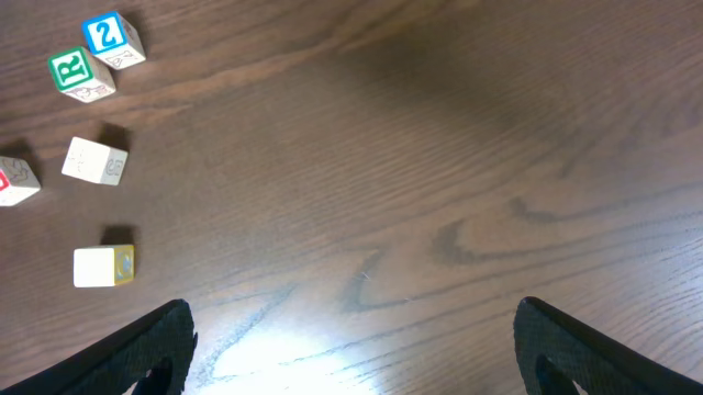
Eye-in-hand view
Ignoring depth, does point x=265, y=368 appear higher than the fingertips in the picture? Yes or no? no
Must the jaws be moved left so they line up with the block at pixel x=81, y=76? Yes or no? yes
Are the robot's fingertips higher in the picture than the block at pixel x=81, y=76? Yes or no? no
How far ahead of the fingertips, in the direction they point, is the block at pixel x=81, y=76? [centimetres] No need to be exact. 22
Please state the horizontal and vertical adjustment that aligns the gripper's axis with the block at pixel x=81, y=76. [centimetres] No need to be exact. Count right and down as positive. [-21, -4]
